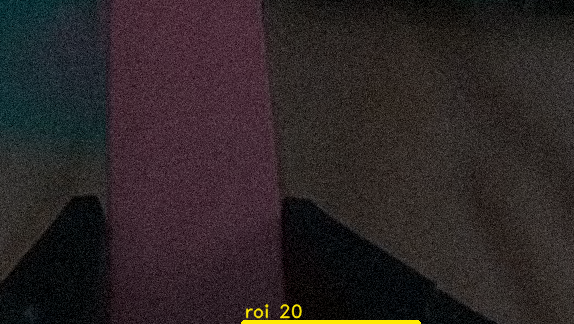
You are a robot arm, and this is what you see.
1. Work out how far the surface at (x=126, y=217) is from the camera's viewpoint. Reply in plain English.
Somewhere near 9.4 cm.
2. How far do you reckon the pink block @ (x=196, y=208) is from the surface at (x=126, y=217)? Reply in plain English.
My estimate is 0.9 cm.
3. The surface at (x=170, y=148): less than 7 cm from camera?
no
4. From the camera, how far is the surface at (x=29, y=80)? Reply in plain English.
The depth is 32.8 cm.
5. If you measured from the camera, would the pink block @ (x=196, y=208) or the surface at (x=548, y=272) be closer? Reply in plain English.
The nearer one is the pink block @ (x=196, y=208).
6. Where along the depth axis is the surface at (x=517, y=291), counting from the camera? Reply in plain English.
31.3 cm.
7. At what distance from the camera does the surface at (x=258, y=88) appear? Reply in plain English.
Depth: 10.5 cm.
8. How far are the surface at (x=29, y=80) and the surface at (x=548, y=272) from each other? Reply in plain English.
~24.6 cm
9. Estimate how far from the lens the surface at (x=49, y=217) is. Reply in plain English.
Approximately 29.7 cm.
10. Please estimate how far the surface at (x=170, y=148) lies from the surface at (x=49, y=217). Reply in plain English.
They're about 21.8 cm apart.
